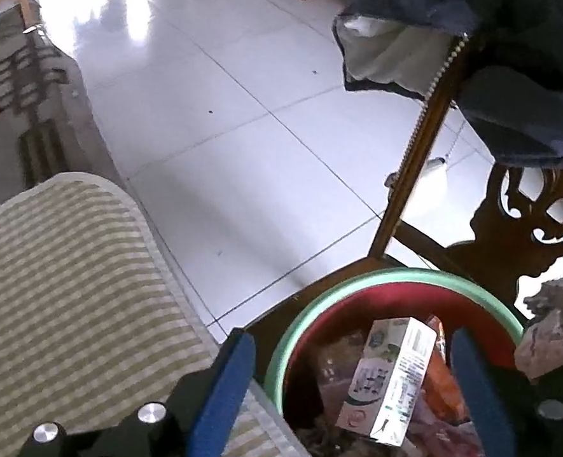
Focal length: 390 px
Distance between the spot at pixel (357,308) and the spot at pixel (479,397) please
Use m. Round it. Tell me briefly.
Answer: approx 0.28 m
Depth estimate for the spot at pixel (479,397), please. Use m. Round it. Tell me briefly.
Answer: 0.09 m.
Which sits closer to the camera, the spot at pixel (88,61) or the spot at pixel (274,261), in this frame? Tell me briefly.
Answer: The nearer one is the spot at pixel (274,261).
What's the camera's distance to the spot at pixel (127,136) in m? Round it. Tell me briefly.
Answer: 1.40 m, roughly.
Could you estimate how far the spot at pixel (357,308) is from the camera in m? Round it. Tell me briefly.
Answer: 0.36 m or so.
Depth of the spot at pixel (189,37) from the viewer in m? Round it. Tell me briefly.
Answer: Maybe 1.84 m.
Estimate how far the spot at pixel (127,136) lies from the spot at pixel (274,261) in the physical scene. Use m. Round it. Tell me briefly.
Answer: It comes to 0.78 m.
In this picture, how far from the camera is the spot at pixel (548,340) in m? Round it. Tell me briefly.
Answer: Approximately 0.16 m.
